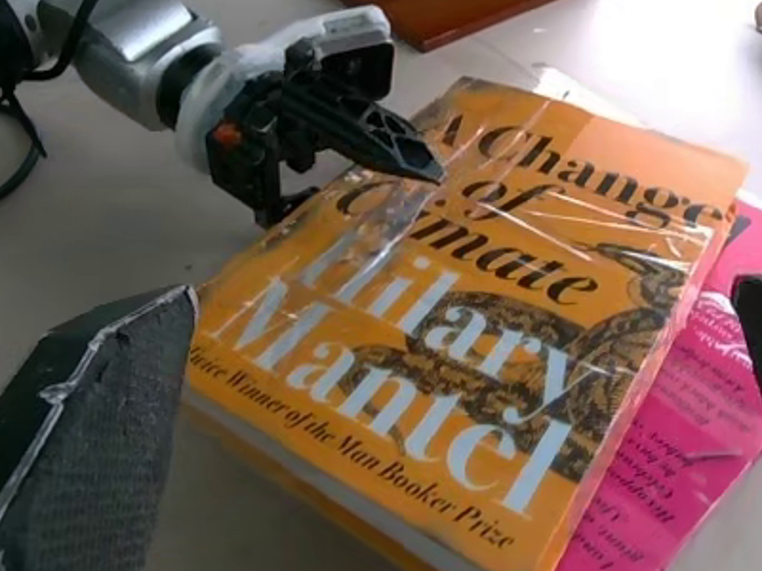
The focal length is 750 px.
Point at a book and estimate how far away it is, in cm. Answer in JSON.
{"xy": [435, 356], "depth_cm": 25.9}
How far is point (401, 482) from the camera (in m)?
0.222
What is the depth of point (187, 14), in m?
0.345
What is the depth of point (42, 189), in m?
0.396
